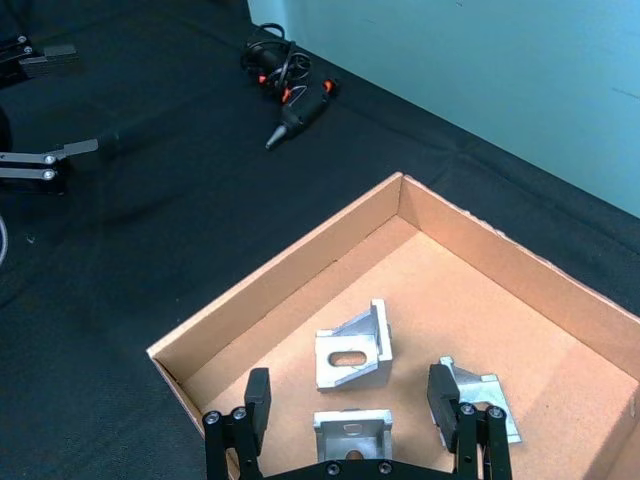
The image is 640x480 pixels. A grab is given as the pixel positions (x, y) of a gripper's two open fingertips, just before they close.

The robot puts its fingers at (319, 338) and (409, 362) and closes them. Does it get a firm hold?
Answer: Yes

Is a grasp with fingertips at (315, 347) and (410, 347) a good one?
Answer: Yes

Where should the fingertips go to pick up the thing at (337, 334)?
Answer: [[359, 290], [396, 425]]

